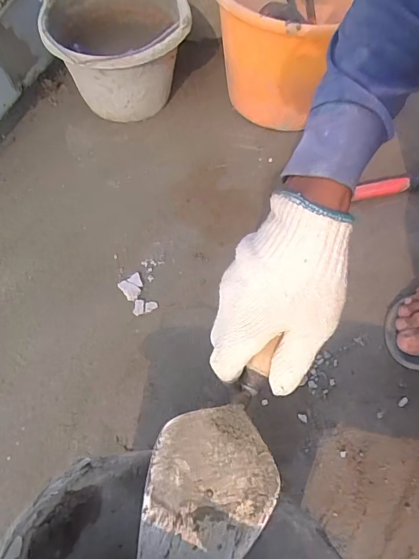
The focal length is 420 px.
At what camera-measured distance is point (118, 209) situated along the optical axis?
26.45 inches

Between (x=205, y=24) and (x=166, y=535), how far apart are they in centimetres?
86.2

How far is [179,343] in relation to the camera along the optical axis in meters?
0.57

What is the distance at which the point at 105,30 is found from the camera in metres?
0.76

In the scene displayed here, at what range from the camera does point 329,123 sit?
0.31m

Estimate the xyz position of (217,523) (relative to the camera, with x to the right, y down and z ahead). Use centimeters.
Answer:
(0.6, 17.3, 30.5)

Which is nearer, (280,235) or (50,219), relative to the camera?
(280,235)

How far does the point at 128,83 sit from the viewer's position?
2.181 ft

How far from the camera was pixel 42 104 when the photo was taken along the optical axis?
2.514 ft

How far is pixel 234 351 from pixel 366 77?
22.2cm

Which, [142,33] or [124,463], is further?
[142,33]

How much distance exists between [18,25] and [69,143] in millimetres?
193

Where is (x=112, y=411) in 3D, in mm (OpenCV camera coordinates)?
(-119, 162, 521)

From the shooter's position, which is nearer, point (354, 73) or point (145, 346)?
point (354, 73)

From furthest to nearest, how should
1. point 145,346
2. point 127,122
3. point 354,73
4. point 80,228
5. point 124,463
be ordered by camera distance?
point 127,122
point 80,228
point 145,346
point 124,463
point 354,73

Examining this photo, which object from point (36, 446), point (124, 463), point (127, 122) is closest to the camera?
point (124, 463)

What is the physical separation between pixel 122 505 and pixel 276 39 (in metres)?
0.58

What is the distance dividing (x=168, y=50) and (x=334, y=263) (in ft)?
1.66

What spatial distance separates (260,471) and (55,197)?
1.789 ft

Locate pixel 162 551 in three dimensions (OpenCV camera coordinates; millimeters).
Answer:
(-34, 197, 312)

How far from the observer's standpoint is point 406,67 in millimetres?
308

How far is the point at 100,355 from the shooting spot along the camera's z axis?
0.55 metres

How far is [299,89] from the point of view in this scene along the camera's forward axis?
2.121ft
